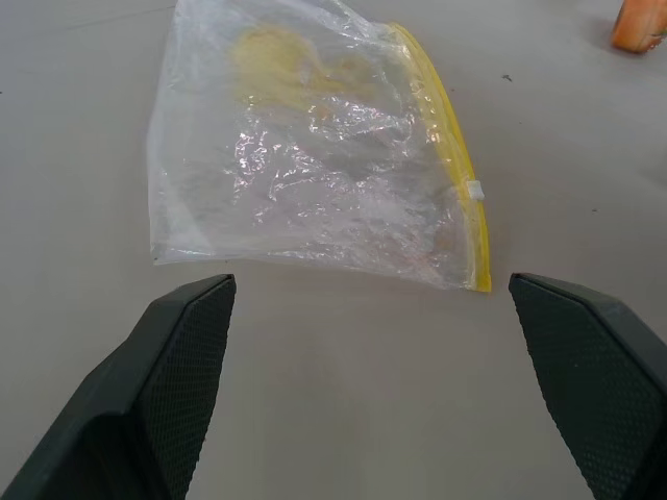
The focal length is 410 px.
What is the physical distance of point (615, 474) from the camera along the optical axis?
0.065 m

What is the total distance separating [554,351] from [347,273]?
91 millimetres

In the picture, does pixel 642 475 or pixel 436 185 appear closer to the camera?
pixel 642 475

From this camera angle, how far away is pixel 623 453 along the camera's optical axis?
0.209 feet

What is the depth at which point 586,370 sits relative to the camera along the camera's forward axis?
73 mm

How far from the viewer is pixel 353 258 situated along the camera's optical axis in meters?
0.170

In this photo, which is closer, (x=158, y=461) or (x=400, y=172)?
(x=158, y=461)

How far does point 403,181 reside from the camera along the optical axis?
0.201 m

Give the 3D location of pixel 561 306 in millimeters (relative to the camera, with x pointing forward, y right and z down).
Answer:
(80, 45, 10)

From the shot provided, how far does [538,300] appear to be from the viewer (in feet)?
0.295

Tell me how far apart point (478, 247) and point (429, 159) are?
5.6cm

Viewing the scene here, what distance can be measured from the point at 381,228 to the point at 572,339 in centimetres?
11.2

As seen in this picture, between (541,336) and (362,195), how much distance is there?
117mm

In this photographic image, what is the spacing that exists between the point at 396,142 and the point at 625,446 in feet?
0.585

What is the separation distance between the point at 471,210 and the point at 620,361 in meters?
0.137

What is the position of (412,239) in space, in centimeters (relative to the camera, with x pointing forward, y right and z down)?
(18.2, 3.5, -0.7)

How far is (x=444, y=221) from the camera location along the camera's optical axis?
19.1 centimetres

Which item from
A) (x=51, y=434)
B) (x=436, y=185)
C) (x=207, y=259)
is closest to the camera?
(x=51, y=434)

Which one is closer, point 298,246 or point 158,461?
point 158,461

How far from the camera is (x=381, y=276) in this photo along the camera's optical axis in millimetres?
167

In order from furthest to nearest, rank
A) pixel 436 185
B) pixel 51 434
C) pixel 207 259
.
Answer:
pixel 436 185, pixel 207 259, pixel 51 434

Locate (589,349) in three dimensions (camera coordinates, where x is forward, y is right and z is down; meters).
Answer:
(0.072, 0.045, 0.017)

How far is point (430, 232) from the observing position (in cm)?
18.6
